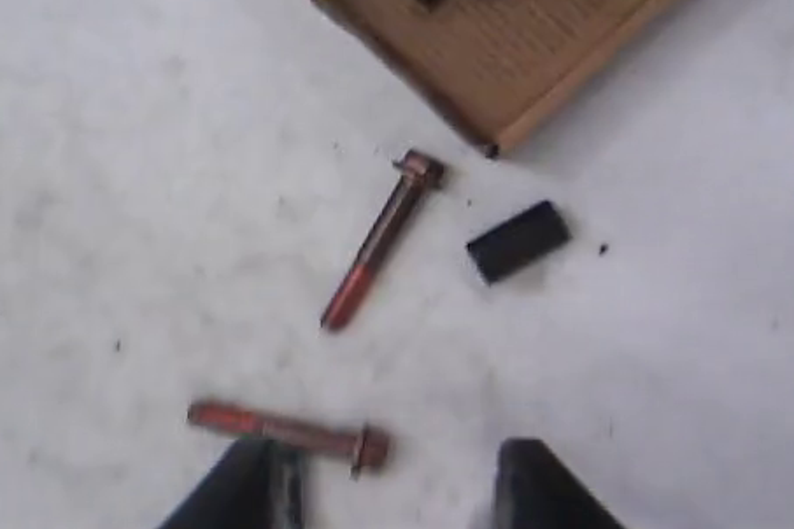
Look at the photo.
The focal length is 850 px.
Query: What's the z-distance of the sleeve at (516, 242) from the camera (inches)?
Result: 11.6 inches.
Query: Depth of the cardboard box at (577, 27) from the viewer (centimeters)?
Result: Close to 30.5 centimeters.
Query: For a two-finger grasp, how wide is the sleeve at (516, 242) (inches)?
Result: Around 0.7 inches across.
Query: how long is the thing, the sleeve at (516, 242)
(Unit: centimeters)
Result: around 3.3 centimeters
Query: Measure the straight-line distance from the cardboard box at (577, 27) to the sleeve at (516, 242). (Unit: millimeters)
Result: Just about 81 millimeters.
